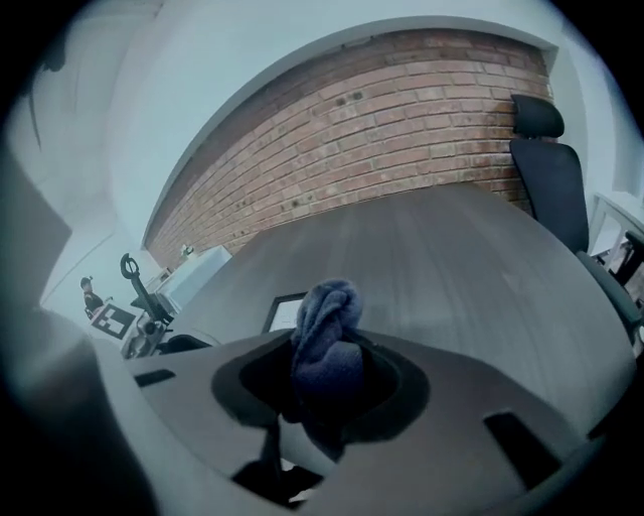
(1) Is the point at <399, 186> nearer the camera than the point at <360, 351>, or is it the reverse?
Options: the point at <399, 186> | the point at <360, 351>
Solution: the point at <360, 351>
(2) Depth of the bunched blue cloth at <328, 338> from the viewer?
Options: 7.1 cm | 15.0 cm
Solution: 7.1 cm
(3) How far back from the lens is the point at <224, 226>?
Options: 62.6 cm | 106.3 cm
Solution: 106.3 cm
(4) Find the distance between the point at <381, 140> and the camera.
Options: 25.3 cm | 50.8 cm | 12.6 cm | 102.1 cm
Solution: 50.8 cm
(5) The point at <224, 226> to the bunched blue cloth at <328, 338>, how far?
Options: 544.2 cm | 126.8 cm | 262.7 cm | 1127.3 cm
Solution: 126.8 cm
